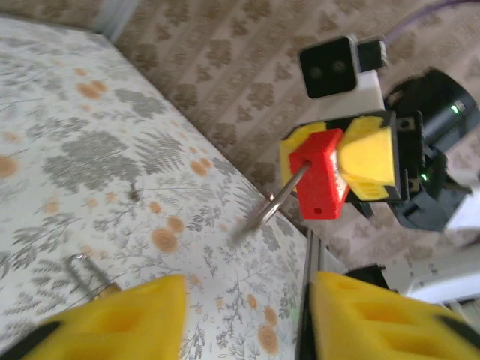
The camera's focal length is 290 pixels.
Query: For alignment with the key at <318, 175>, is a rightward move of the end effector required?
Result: Yes.
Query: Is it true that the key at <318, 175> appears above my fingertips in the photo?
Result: Yes.
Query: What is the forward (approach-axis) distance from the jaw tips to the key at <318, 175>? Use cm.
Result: That'd be 6.4 centimetres.
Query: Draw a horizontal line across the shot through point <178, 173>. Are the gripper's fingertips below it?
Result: Yes.
